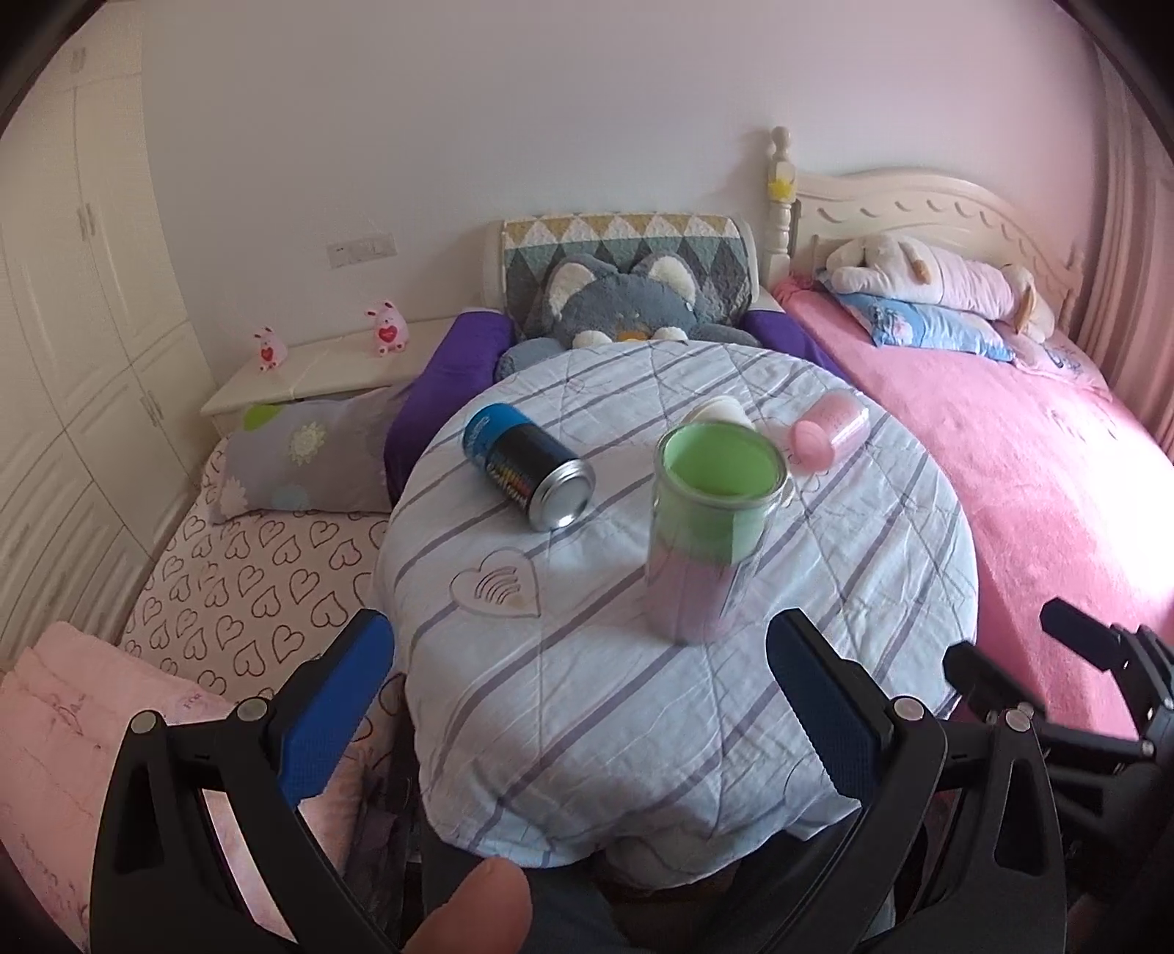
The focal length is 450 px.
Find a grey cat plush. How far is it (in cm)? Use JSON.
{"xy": [617, 309], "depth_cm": 99.9}
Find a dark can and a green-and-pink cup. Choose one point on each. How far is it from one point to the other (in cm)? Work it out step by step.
Dark can: at (529, 468), depth: about 33.2 cm
Green-and-pink cup: at (706, 536), depth: about 20.9 cm
Gap in the image plane: about 10.3 cm
Depth gap = 33.2 - 20.9 = 12.3 cm
Straight-line distance = sqrt(gap in the image plane^2 + depth gap^2) = sqrt(10.3^2 + 12.3^2) = 16.0 cm
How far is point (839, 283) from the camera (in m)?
1.03
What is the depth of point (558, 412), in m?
0.48
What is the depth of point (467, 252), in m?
1.24
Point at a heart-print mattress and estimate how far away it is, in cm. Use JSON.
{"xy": [250, 588], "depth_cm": 83.7}
